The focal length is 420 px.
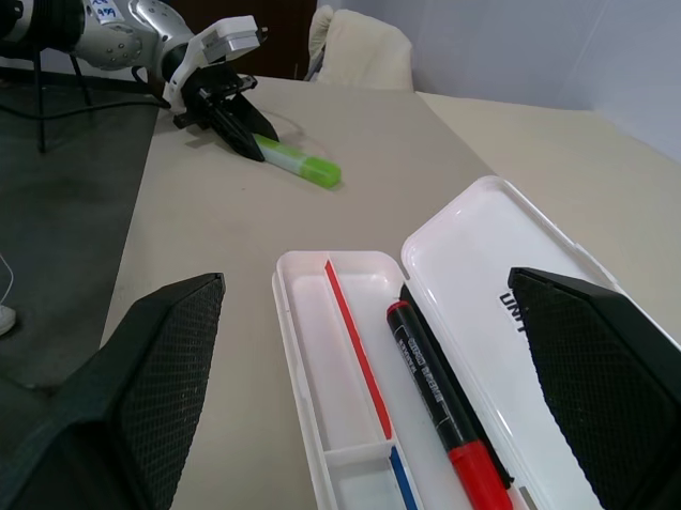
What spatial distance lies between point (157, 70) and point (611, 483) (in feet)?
1.60

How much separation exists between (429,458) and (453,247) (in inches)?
5.50

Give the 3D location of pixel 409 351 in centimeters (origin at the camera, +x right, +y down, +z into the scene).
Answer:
(4.2, 5.9, 26.1)

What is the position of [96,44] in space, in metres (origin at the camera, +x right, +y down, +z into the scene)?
(-0.230, -0.199, 0.391)

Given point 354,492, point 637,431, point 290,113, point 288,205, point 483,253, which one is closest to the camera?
point 637,431

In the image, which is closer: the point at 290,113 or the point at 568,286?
the point at 568,286

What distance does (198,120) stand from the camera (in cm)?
43.7

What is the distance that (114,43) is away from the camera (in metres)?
0.40

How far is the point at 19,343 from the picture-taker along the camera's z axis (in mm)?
989

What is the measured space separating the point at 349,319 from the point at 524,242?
118mm

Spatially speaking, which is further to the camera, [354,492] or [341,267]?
[341,267]

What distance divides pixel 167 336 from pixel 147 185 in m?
0.35

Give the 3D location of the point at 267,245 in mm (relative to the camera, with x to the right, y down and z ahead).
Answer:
(-60, -8, 343)

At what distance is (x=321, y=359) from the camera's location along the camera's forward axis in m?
0.26

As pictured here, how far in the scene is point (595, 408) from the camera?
7.1cm

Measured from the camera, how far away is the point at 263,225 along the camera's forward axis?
362 millimetres

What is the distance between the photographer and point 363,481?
20.6 cm

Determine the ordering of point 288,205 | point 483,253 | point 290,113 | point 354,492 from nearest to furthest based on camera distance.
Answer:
point 354,492 < point 483,253 < point 288,205 < point 290,113

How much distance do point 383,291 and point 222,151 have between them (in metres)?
0.25

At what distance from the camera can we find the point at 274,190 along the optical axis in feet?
1.33

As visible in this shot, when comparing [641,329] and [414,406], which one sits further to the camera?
[414,406]

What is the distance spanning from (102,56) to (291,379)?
0.38 meters

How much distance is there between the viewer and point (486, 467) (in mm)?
209
